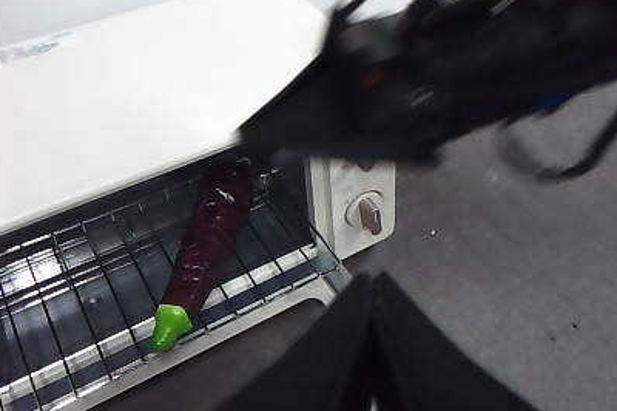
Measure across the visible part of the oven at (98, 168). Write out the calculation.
Actual size ≈ 28.5 cm
Edges: (39, 38), (187, 361)
Size in pixels = sqrt((187 - 39)^2 + (361 - 38)^2) = 355 px
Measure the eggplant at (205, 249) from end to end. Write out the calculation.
Actual size ≈ 15.5 cm
Edges: (173, 345), (236, 161)
Size in pixels = sqrt((236 - 173)^2 + (345 - 161)^2) = 194 px
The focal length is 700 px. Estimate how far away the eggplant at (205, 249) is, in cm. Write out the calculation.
Distance from the camera = focal length * actual size / size in pixels = 700 * 15.5 / 194 = 55.9 cm
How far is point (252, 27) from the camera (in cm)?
58.0
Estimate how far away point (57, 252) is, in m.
0.62
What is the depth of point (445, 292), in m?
0.63
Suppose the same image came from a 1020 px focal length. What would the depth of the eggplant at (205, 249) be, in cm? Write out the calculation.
Distance from the camera = focal length * actual size / size in pixels = 1020 * 15.5 / 194 = 81.5 cm
